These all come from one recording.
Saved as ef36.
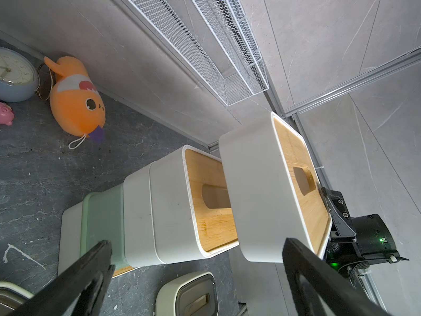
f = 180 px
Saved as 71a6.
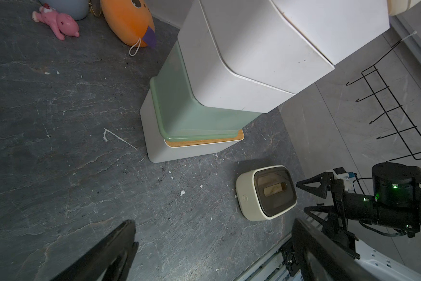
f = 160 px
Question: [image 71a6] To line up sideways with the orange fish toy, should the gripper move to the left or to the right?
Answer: left

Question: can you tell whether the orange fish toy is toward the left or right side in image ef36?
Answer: left

